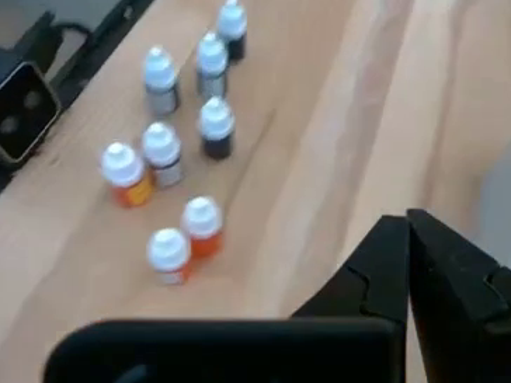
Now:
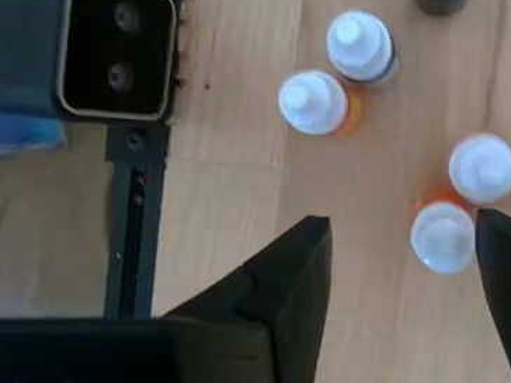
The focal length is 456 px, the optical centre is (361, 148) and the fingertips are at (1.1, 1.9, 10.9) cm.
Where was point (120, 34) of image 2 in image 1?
[22, 106]
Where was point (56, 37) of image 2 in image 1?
out of view
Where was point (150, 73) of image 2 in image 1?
[27, 133]
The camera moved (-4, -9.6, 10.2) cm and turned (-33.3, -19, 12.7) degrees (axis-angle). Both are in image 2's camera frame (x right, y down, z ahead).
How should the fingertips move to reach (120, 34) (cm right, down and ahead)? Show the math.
Same point in image 1: (22, 106)
Lens distortion: small
With the camera's turn undone = (22, 106) rotated by (33.3, 19, -12.7) degrees = (149, -105)
Shift in y = -105 − 34 = -139 px
Pixels from centre = -105 − 148 = -253 px
Depth = (focal length × move down − pixels from centre × move ahead) / shift = (456 × (-9.6) − (-253) × 10.2) / (-139) = (-4377.6 − (-2580.6)) / (-139) = -1797 / (-139) = 12.9 cm
Right of the camera = (x − centre x) × depth / focal length = (120 − 361) × 12.9 / 456 = -6.8 cm
Down from the camera = (y − centre y) × depth / focal length = (34 − 148) × 12.9 / 456 = -3.2 cm
Offset = (right, down, depth) − fingertips = (-6.8, -3.2, 12.9) − (1.1, 1.9, 10.9) = (-7.9, -5.1, 2.0) cm
Between the fingers? no
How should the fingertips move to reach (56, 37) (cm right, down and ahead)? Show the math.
Same point in image 1: out of view, so can't triangulate
Depth ≈ 11.3 cm
Right of the camera = (x − centre x) × depth / focal length = (56 − 361) × 11.3 / 456 = -7.6 cm
Down from the camera = (y − centre y) × depth / focal length = (37 − 148) × 11.3 / 456 = -2.8 cm
Offset = (right, down, depth) − fingertips = (-7.6, -2.8, 11.3) − (1.1, 1.9, 10.9) = (-8.7, -4.7, 0.4) cm
Between the fingers? no
